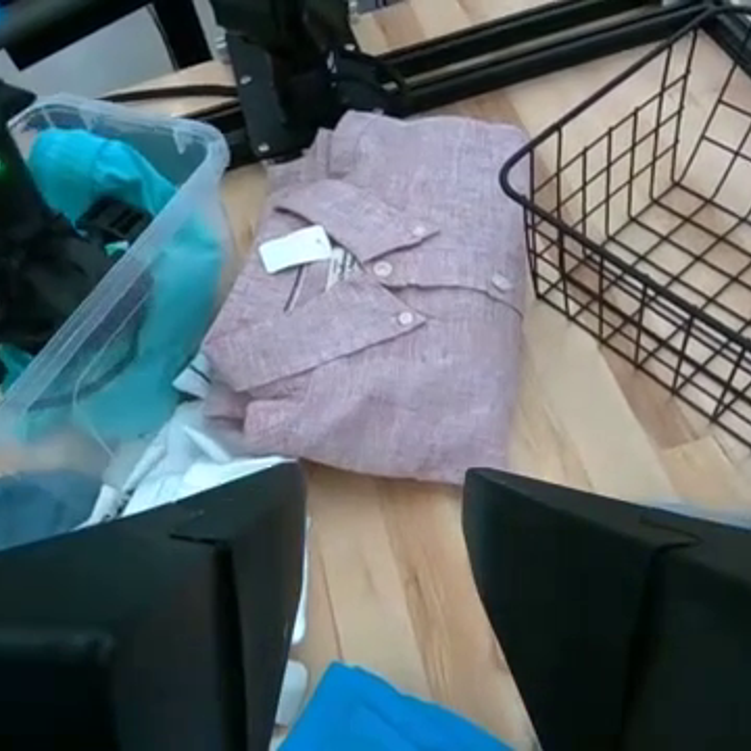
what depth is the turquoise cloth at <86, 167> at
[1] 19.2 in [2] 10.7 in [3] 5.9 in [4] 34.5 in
[1] 19.2 in
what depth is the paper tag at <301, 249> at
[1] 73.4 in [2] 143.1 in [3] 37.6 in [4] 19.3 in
[4] 19.3 in
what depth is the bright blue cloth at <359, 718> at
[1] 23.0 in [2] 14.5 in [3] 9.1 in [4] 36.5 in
[2] 14.5 in
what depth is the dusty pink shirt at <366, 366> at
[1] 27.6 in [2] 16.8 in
[2] 16.8 in
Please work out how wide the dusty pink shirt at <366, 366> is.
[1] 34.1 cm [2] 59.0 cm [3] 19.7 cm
[3] 19.7 cm
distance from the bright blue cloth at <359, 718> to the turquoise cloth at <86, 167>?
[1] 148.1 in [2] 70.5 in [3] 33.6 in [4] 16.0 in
[4] 16.0 in
